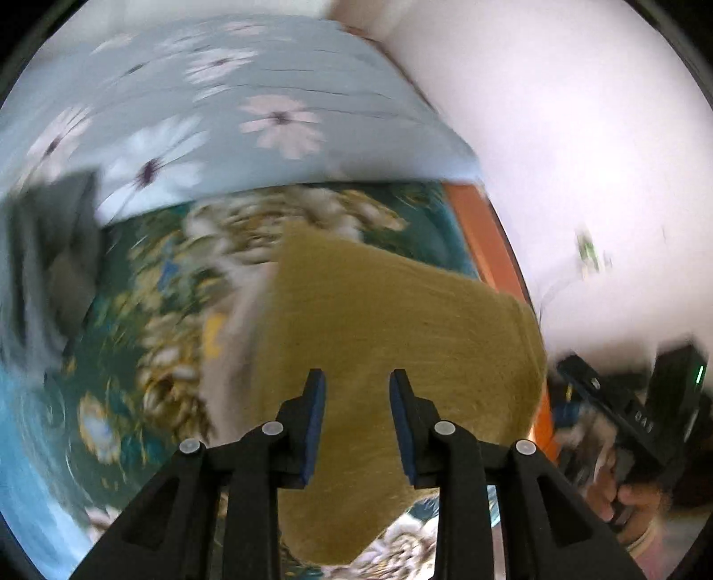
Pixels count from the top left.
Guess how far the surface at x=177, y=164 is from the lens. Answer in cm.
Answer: 30.0 cm
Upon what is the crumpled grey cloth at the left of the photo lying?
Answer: The floral bedspread
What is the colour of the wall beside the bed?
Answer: White
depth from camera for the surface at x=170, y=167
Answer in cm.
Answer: 29.6 cm
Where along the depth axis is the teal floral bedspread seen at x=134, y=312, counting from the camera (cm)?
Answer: 26.9 cm
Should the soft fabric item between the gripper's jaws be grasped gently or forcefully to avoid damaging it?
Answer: Gently
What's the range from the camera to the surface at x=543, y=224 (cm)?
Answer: 121.6 cm
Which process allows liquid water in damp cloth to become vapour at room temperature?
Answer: Evaporation
